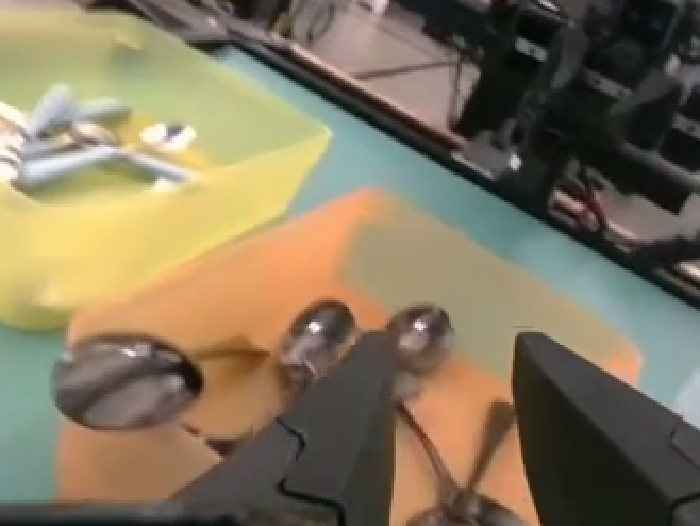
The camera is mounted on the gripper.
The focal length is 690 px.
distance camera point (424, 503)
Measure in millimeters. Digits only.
320
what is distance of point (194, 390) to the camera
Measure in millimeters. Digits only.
230
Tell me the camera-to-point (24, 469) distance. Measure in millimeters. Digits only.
265
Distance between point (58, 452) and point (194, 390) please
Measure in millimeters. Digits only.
64
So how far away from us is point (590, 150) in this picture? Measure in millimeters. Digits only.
696
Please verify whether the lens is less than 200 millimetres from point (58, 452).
no
